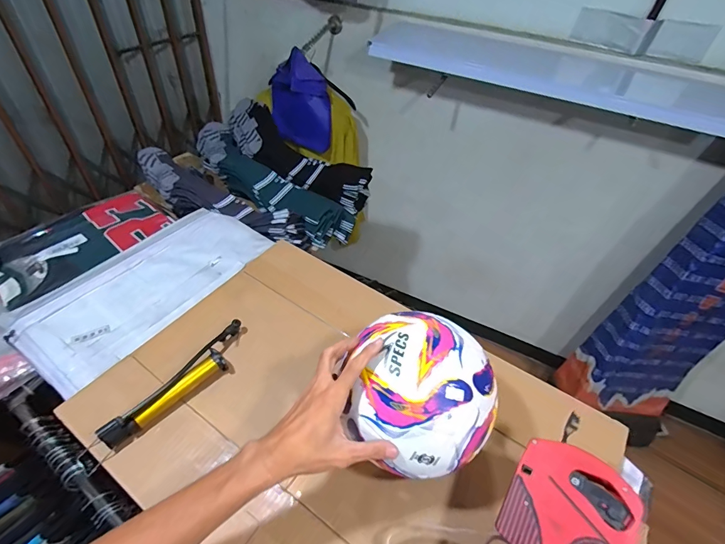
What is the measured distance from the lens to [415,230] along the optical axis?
6.116ft

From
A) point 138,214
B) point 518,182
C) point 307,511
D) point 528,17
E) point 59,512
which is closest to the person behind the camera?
point 307,511

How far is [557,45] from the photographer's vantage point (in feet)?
4.37

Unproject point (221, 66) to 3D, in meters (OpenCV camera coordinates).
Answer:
(-0.707, -1.035, 1.926)

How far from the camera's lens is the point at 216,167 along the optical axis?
113.4 centimetres

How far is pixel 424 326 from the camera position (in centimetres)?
48.3

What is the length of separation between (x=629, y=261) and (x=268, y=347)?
1.41 m

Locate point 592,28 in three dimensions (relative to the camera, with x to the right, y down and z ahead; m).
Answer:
(0.753, -0.798, 1.257)

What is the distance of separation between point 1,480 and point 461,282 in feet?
5.31

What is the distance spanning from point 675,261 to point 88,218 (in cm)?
168.6

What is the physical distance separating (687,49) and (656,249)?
0.65m

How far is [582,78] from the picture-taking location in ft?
4.41

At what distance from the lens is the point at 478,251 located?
1.75m

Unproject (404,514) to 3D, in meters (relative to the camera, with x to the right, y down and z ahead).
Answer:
(0.056, 0.325, 0.515)

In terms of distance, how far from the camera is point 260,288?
2.577ft

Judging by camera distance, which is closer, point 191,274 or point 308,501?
point 308,501

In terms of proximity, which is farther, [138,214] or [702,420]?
[702,420]

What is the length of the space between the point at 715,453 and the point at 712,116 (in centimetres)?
132.3

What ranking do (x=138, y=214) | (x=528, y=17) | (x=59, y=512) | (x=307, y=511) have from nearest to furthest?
(x=307, y=511), (x=59, y=512), (x=138, y=214), (x=528, y=17)

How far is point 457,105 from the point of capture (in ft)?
4.94

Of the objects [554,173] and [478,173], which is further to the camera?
[478,173]

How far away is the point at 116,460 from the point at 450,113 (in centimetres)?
151.5

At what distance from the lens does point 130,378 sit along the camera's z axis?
0.63 m
